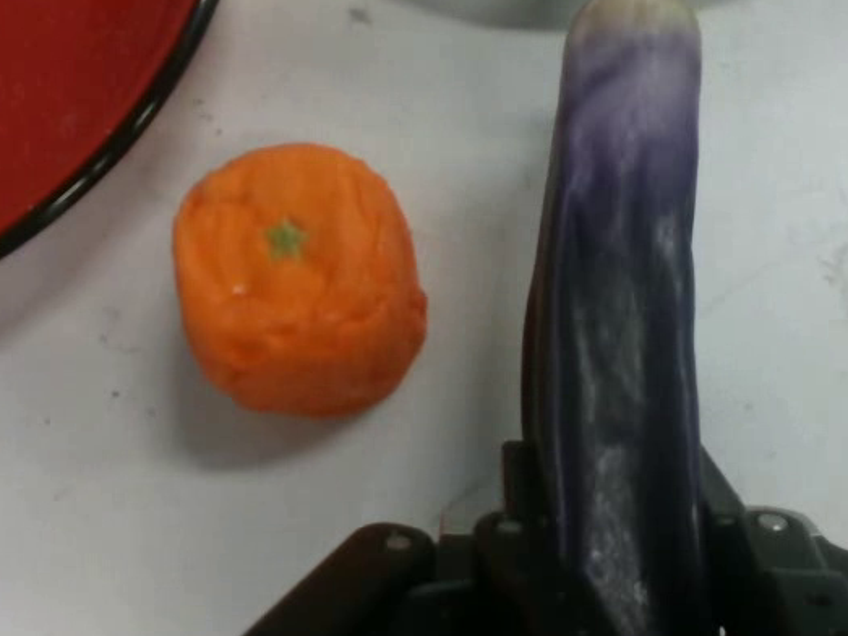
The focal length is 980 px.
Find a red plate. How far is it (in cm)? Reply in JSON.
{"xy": [34, 78], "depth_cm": 28.1}
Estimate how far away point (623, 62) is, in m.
0.181
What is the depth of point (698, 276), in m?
0.248
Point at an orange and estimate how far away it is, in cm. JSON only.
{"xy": [295, 278], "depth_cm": 20.4}
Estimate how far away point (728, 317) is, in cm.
24.6
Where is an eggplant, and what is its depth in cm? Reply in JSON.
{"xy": [623, 352], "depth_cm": 16.4}
